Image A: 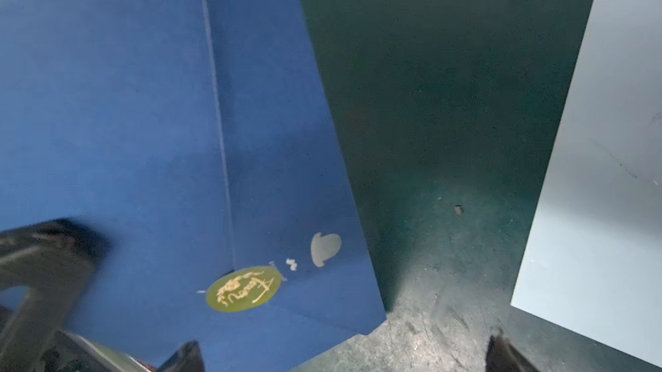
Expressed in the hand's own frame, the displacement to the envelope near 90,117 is 6 centimetres left, 6 centimetres up and 2 centimetres forward.
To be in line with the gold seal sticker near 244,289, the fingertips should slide 4 centimetres left.
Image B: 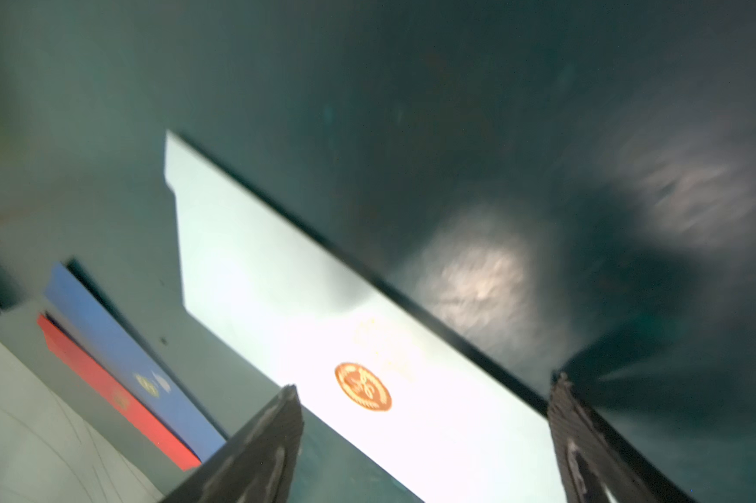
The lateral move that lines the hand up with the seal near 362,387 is 3 centimetres left.
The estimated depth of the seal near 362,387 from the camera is 14 centimetres.
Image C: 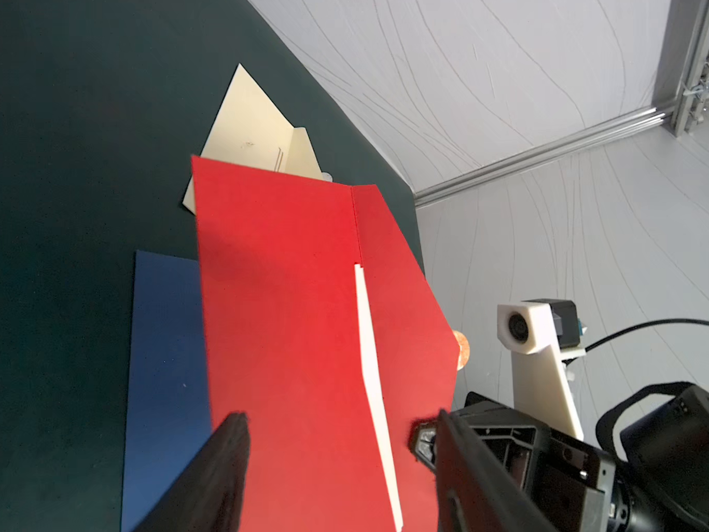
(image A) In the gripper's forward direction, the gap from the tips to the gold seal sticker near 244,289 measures 5 centimetres.
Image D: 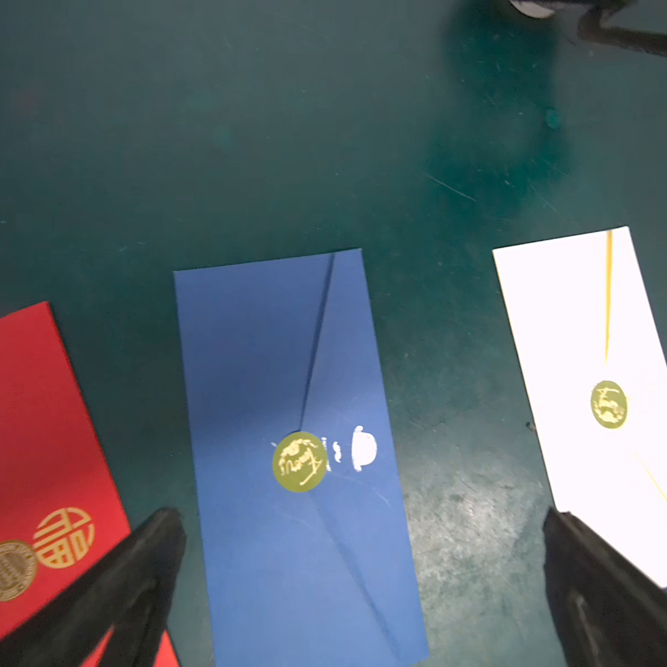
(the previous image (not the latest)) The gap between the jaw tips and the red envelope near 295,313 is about 8 centimetres.
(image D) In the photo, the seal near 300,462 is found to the left of the gripper.
